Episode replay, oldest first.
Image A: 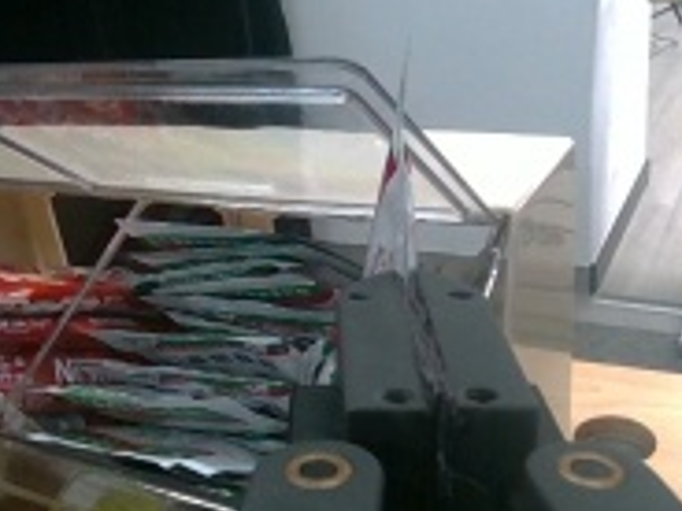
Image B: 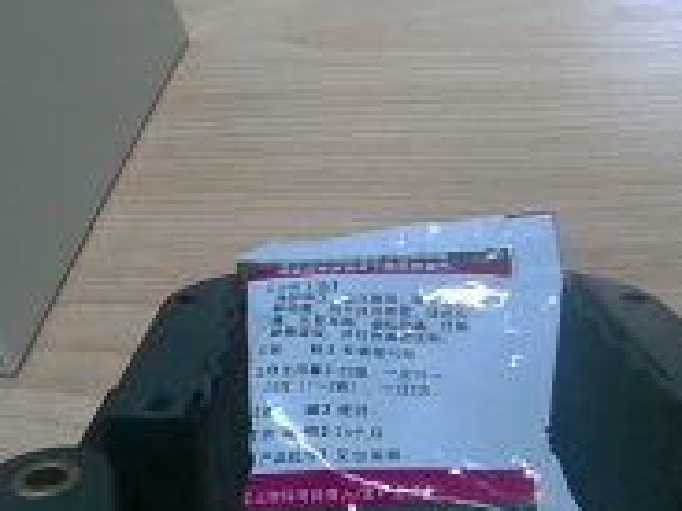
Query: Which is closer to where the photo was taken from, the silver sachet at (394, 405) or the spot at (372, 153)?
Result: Between the silver sachet at (394, 405) and the spot at (372, 153), the lens is nearest to the silver sachet at (394, 405).
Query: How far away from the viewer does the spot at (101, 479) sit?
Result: Measured from the camera, the spot at (101, 479) is 6.5 cm away.
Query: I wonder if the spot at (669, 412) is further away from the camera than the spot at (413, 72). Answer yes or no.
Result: no
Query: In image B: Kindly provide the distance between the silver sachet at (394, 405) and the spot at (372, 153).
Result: Between the silver sachet at (394, 405) and the spot at (372, 153), the distance is 7.8 cm.
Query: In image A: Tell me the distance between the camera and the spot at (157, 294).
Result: The spot at (157, 294) sits 27.1 cm from the camera.
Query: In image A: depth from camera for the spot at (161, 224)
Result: The spot at (161, 224) sits 27.0 cm from the camera.
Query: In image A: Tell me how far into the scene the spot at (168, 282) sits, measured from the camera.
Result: The distance between the camera and the spot at (168, 282) comes out to 26.9 cm.
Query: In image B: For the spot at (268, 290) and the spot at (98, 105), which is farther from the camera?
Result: Depth comparison of the spot at (268, 290) and the spot at (98, 105): the farther is the spot at (98, 105).
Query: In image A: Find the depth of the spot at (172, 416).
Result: Along the camera's viewing axis, the spot at (172, 416) is 22.9 cm out.
